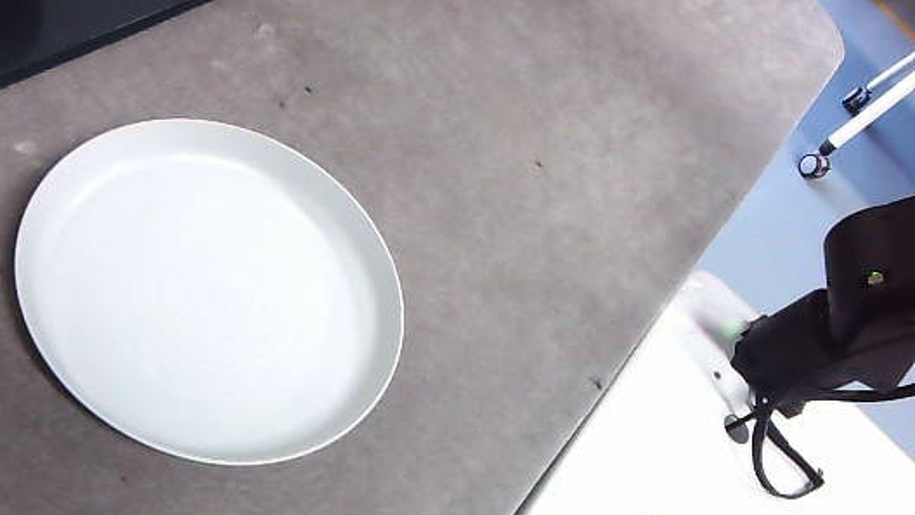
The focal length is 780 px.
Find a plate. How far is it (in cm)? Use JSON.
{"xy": [210, 290], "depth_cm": 39.0}
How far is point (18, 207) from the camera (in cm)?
36.9
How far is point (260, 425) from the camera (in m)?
0.371
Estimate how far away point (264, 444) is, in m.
0.365
